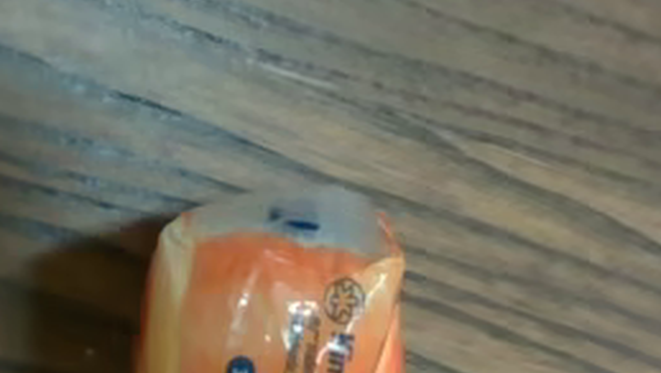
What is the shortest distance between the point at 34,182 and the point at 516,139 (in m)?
0.08

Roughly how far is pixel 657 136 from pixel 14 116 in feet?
0.38

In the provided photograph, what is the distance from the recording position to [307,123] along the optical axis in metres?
0.13

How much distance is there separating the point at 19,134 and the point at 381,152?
2.24 inches

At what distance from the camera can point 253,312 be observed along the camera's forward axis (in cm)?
7.7

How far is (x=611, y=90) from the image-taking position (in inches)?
6.16

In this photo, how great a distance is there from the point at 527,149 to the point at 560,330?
33 millimetres

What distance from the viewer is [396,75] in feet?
0.45

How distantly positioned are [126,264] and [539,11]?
0.08 metres

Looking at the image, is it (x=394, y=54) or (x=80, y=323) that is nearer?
(x=80, y=323)

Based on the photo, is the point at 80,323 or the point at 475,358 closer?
the point at 80,323

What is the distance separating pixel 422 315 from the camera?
0.14 m

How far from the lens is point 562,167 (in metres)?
0.15

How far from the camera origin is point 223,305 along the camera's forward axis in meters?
0.08

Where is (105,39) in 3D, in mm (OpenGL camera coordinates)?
(-32, 21, -119)

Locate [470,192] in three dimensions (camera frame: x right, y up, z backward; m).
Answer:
(0.023, -0.001, -0.144)

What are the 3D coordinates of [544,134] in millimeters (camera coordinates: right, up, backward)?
(37, 9, -150)

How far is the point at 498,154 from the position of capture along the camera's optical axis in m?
0.15

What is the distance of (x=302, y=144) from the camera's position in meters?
0.13

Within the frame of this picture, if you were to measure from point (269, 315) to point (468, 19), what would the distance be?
0.271ft
